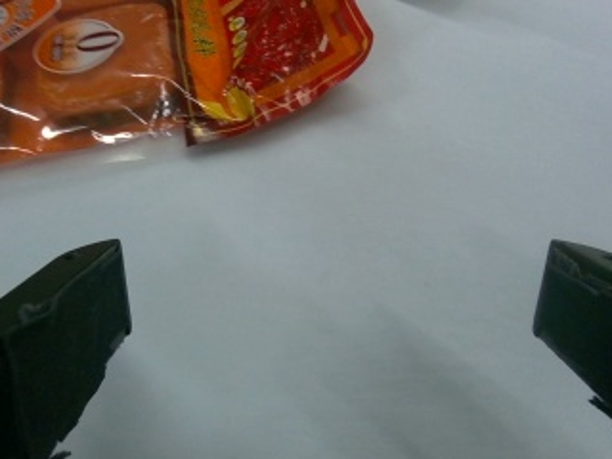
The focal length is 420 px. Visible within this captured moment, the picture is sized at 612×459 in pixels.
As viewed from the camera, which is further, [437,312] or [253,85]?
[253,85]

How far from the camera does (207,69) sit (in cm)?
18.0

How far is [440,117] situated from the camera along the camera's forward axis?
18.7 centimetres

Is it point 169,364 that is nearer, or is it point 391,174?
point 169,364

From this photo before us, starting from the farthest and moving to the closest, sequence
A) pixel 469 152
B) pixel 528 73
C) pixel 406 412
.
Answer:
pixel 528 73 > pixel 469 152 > pixel 406 412

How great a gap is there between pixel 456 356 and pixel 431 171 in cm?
7.5

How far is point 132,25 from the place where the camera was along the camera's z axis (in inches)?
7.31

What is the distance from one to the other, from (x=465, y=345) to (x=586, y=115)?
122mm

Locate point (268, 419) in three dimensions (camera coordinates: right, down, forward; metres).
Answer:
(-0.012, 0.060, 0.130)

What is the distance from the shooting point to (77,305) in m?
0.070

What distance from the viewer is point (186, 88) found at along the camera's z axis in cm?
17.4

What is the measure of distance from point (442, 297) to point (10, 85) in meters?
0.195

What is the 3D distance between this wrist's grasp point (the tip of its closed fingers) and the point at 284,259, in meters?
0.046

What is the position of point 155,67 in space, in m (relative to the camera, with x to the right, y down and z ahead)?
(-0.064, -0.069, 0.174)

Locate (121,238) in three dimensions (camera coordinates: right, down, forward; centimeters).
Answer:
(-7.3, 0.3, 16.2)

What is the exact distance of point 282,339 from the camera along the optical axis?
0.142 m

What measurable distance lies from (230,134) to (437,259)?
0.096 metres

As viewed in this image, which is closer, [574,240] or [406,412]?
[406,412]

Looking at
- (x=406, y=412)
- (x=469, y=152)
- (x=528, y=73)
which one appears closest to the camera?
(x=406, y=412)

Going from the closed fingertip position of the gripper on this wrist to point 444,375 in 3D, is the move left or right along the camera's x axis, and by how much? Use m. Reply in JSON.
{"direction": "right", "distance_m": 0.039}

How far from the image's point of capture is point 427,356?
0.138m

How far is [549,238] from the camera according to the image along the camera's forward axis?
158 millimetres

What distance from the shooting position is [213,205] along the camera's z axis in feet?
0.552

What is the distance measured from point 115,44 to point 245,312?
0.131 m

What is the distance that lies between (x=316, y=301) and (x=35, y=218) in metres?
0.120

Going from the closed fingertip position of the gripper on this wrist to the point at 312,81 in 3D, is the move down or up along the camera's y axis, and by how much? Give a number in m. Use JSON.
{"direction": "up", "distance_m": 0.069}

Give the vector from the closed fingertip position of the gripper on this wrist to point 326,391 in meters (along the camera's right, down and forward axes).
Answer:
(0.001, 0.045, 0.021)
